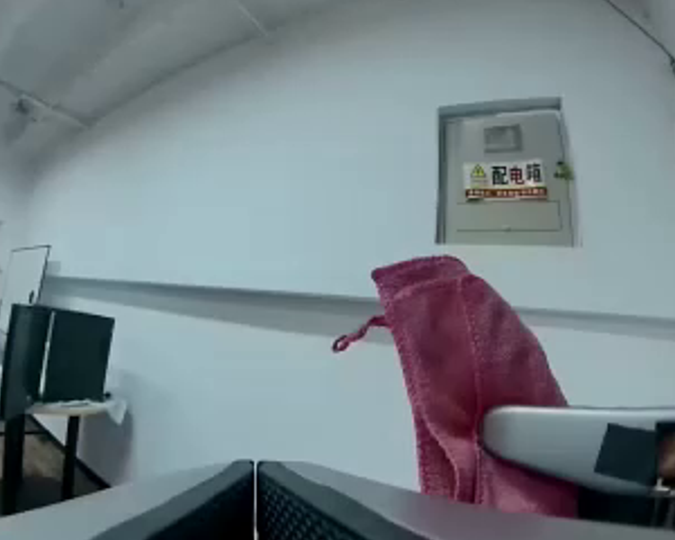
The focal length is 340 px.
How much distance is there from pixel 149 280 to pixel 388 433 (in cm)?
151.0

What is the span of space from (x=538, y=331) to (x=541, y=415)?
1.082 m

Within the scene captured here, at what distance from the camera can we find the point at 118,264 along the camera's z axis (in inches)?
76.09

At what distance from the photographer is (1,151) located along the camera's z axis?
9.539 feet

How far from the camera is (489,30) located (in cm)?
134.5

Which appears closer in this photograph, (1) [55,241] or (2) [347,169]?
(2) [347,169]

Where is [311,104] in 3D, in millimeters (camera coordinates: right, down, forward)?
(-104, -829, 1629)

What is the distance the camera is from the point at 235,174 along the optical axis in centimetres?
171.0

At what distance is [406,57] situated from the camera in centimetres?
147.6

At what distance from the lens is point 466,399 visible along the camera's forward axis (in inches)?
6.28

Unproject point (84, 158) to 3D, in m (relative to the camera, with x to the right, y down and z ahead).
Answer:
(-2.365, -1.144, 2.612)

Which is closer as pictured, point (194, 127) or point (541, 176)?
point (541, 176)

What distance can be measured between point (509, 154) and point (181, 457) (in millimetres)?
2058

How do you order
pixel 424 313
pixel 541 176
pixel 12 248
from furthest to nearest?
pixel 12 248
pixel 541 176
pixel 424 313

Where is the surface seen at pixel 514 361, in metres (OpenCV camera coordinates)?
(0.089, 0.043, 0.163)

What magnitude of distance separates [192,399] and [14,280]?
2634 millimetres

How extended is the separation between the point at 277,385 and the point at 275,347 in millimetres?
176

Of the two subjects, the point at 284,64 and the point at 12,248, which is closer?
the point at 284,64

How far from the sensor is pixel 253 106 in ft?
5.890

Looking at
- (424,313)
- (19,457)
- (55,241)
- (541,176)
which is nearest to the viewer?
(424,313)

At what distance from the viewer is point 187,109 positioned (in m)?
2.060

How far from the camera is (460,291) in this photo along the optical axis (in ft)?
0.606

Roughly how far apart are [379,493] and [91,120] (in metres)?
3.961
